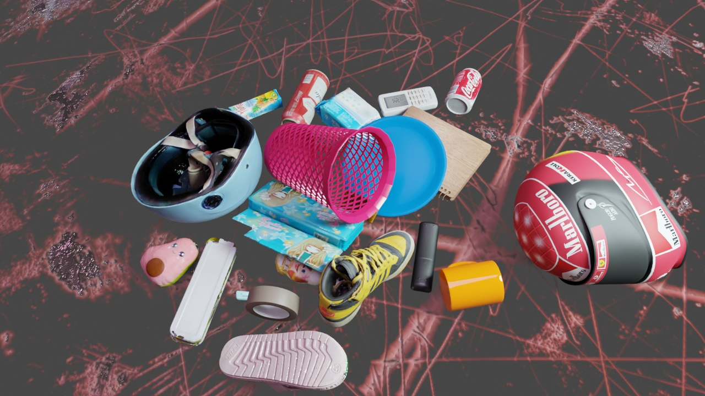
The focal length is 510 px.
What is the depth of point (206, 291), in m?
0.944
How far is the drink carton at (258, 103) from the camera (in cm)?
121.2
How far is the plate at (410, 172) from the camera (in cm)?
107.6
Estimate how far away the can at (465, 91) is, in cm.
118.8
